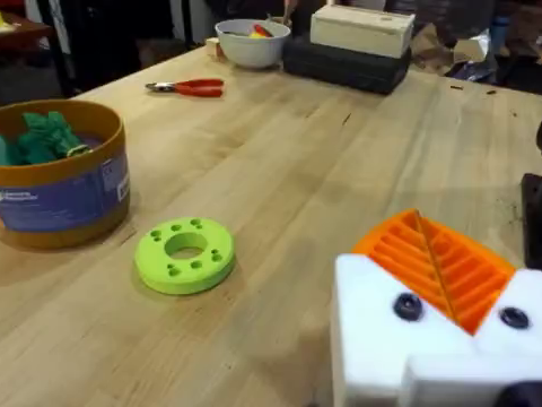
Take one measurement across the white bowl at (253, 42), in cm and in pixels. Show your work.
Physical span ≈ 12.6 cm
Opposite edges: (220, 44), (284, 43)
Span in pixels = √((284 − 220)² + (44 − 43)²) = 64 px
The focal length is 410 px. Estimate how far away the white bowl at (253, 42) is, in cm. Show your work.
Depth = focal length × physical span / span in pixels = 410 × 12.6 / 64 = 80.7 cm
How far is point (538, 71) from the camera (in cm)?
164.2
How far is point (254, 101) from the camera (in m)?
0.72
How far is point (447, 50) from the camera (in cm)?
149.9
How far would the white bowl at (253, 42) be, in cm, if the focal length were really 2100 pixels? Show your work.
Depth = focal length × physical span / span in pixels = 2100 × 12.6 / 64 = 413.4 cm
